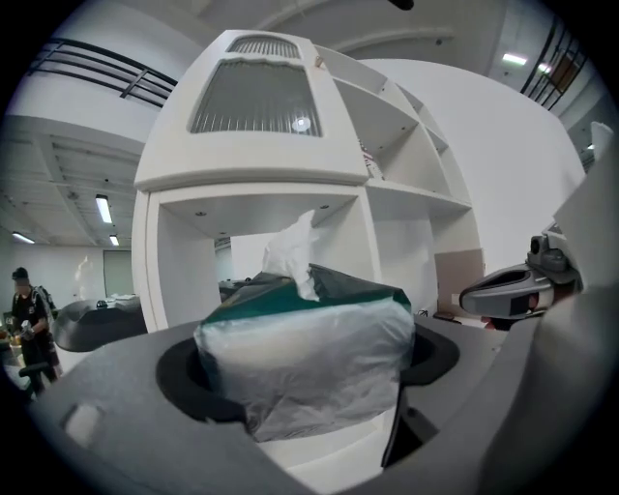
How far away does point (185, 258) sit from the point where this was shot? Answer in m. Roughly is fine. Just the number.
0.17
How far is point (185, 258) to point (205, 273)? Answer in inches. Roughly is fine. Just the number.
3
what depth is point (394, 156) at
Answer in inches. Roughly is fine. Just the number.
20
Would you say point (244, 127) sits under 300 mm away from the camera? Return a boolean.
True
